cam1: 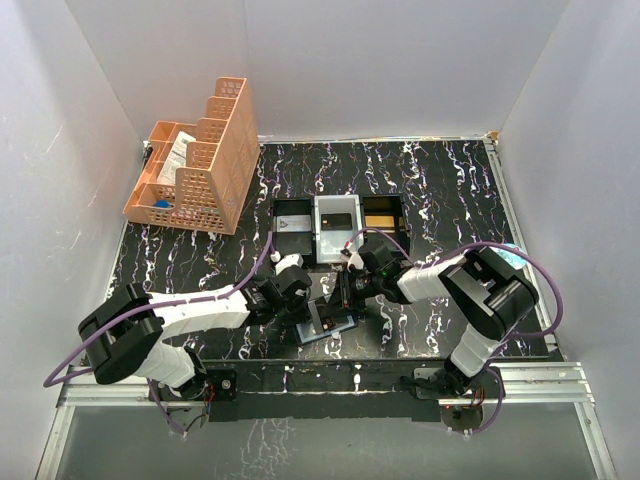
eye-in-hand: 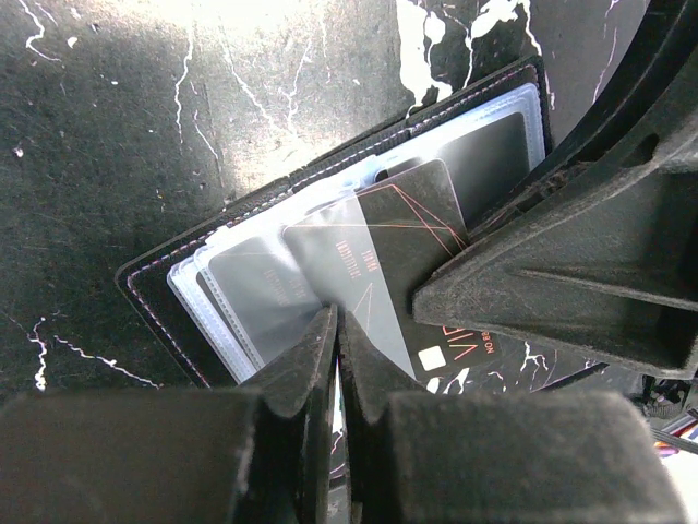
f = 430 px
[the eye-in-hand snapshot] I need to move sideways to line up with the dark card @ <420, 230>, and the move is 0.028 metres right.
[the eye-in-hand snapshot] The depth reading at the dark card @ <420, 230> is 0.140 metres.
